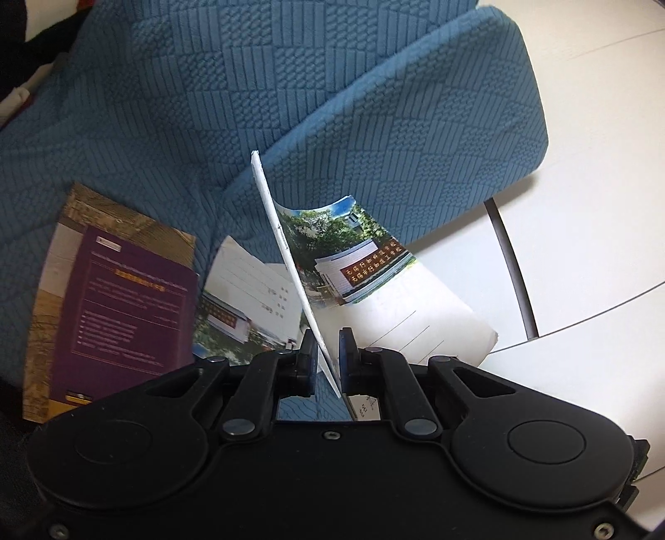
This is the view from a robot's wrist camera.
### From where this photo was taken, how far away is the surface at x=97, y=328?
0.229 meters

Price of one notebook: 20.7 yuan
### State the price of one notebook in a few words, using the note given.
20.7 yuan

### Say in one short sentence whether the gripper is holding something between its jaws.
Yes, the gripper is holding a booklet with a picture on its cover.

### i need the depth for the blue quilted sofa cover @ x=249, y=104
0.385 meters

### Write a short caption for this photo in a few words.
Gripper picking up an illustrated booklet

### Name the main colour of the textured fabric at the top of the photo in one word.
Blue

